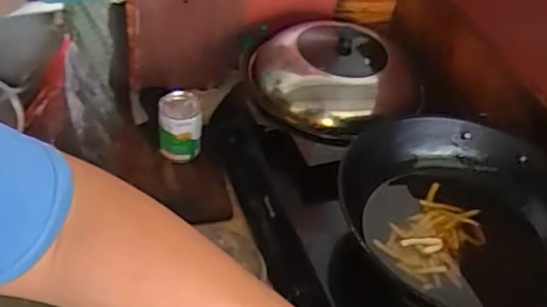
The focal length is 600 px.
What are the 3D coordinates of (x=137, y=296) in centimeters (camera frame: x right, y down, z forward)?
(-9.2, 9.7, 40.4)

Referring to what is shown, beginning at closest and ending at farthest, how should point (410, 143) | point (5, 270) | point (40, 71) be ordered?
1. point (5, 270)
2. point (410, 143)
3. point (40, 71)

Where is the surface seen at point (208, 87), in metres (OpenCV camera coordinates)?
(-0.137, -0.139, 1.243)

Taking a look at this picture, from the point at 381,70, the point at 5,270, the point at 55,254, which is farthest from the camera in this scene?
the point at 381,70

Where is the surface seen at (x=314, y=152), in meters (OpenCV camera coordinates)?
(0.062, -0.002, 0.917)

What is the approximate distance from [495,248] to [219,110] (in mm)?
495

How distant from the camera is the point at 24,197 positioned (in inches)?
13.85

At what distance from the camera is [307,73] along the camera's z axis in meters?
1.02

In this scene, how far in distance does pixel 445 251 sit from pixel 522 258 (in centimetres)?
15.9

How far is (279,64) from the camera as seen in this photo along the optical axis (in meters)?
1.05

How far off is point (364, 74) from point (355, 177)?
186 millimetres

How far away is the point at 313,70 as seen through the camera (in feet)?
3.34

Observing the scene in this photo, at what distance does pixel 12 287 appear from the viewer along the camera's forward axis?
1.325 feet

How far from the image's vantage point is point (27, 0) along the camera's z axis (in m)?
1.03

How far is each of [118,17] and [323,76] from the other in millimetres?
425

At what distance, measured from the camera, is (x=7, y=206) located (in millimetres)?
341

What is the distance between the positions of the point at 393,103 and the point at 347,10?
0.33m

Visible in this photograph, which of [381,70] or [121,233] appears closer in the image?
[121,233]

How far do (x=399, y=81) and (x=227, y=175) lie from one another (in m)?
0.34

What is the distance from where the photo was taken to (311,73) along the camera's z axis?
1014 millimetres

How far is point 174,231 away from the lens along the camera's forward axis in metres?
0.42

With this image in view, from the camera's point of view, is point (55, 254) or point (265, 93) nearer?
point (55, 254)

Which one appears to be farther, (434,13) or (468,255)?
(434,13)
